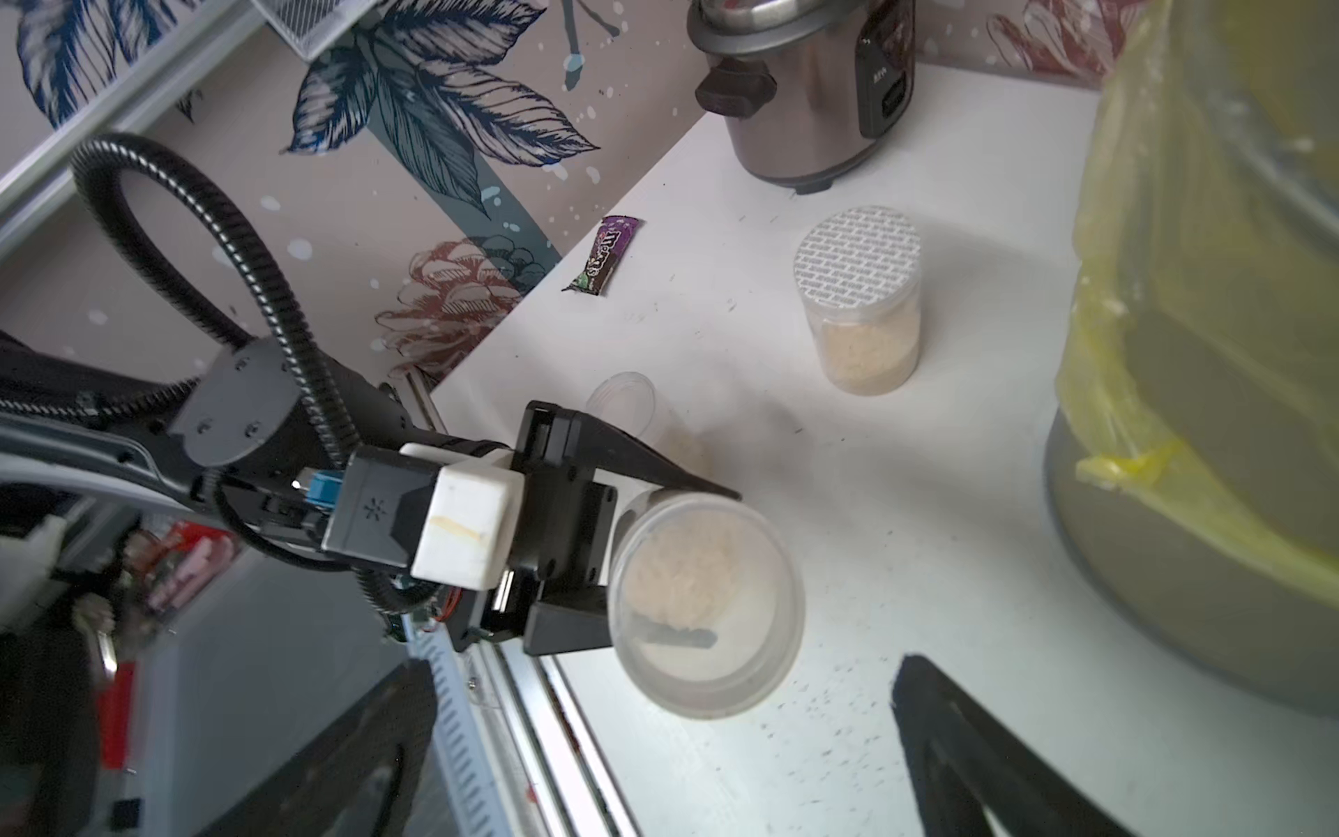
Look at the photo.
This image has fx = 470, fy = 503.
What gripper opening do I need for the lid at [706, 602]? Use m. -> Roughly 0.054 meters.
